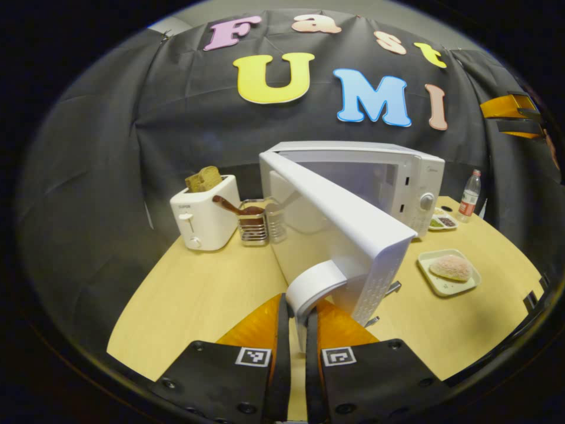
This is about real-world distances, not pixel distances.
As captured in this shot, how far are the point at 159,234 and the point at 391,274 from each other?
1019mm

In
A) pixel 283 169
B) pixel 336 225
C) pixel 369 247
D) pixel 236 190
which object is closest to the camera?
pixel 369 247

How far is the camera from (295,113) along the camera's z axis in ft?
2.264

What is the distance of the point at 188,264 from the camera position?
433 mm

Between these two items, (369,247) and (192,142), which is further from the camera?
(192,142)

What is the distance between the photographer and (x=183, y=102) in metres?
0.606

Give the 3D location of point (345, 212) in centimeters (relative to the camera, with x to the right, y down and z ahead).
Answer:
(3.9, 0.0, 11.1)

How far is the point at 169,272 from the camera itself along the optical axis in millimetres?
395

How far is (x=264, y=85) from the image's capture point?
2.045ft

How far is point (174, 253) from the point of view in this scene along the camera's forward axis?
1.565 feet

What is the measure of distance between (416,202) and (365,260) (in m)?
0.435

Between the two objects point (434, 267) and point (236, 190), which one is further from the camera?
point (236, 190)

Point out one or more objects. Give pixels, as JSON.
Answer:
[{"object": "wire rack", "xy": [258, 227]}]

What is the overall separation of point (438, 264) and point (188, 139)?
0.982 m

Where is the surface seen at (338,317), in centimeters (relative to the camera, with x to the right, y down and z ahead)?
(3.3, 7.4, 9.6)

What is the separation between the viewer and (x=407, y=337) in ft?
0.645

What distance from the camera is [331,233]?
4.62 inches
